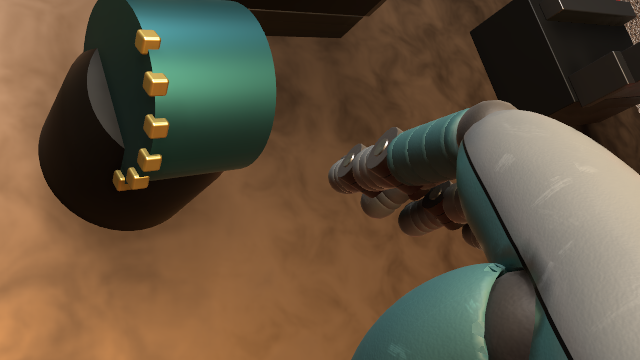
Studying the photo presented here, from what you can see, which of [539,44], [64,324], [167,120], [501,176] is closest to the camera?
[501,176]

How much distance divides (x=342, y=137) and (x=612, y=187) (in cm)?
59.8

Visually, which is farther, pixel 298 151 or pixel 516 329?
pixel 298 151

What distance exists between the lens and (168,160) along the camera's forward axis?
1.274 feet

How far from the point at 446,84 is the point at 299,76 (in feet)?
0.859

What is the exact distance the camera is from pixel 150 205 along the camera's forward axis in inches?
18.00

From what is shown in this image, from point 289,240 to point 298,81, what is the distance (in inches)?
7.79

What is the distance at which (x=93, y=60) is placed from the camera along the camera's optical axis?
1.367ft

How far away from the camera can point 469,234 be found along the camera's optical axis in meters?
0.217

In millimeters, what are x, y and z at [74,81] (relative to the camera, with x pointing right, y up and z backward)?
(-175, 70, -420)

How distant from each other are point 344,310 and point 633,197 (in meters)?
0.526

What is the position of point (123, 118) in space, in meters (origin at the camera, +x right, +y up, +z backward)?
(-0.134, 0.042, -0.401)

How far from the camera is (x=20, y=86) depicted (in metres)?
0.504

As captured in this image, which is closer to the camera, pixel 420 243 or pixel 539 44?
pixel 420 243

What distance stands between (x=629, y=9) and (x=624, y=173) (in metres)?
1.019

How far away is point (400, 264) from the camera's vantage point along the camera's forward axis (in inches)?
26.56

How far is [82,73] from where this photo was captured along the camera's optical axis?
415mm

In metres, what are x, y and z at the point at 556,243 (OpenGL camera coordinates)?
(0.037, -0.010, -0.093)

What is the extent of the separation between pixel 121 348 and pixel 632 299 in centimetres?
45.8

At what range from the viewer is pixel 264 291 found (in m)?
0.564

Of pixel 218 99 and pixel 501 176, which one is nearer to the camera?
pixel 501 176

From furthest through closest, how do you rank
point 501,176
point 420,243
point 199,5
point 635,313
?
point 420,243, point 199,5, point 501,176, point 635,313

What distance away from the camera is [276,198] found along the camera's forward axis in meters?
0.611
